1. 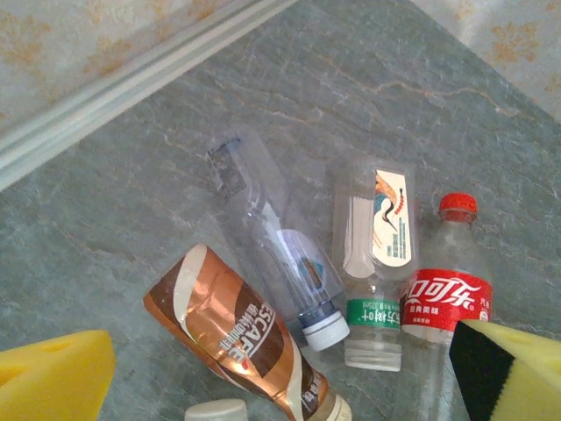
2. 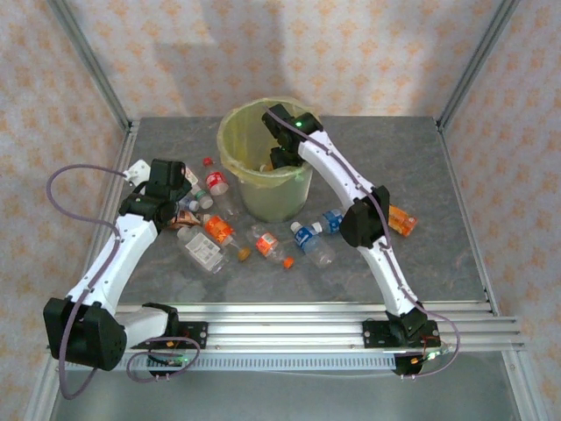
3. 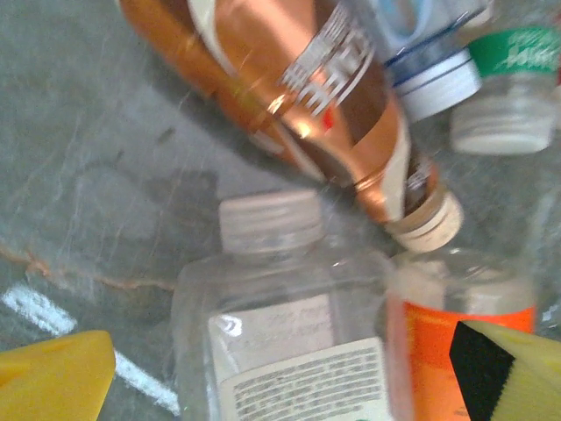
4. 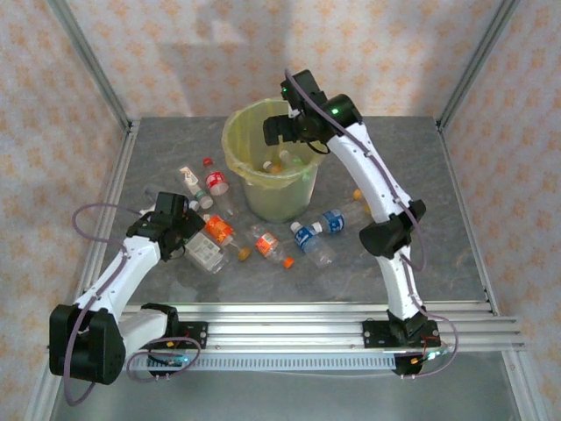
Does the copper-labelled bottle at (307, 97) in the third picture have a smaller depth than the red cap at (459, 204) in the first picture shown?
yes
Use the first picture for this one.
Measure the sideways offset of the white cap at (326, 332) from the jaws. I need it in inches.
1.3 in right
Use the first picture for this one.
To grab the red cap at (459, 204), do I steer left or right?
right
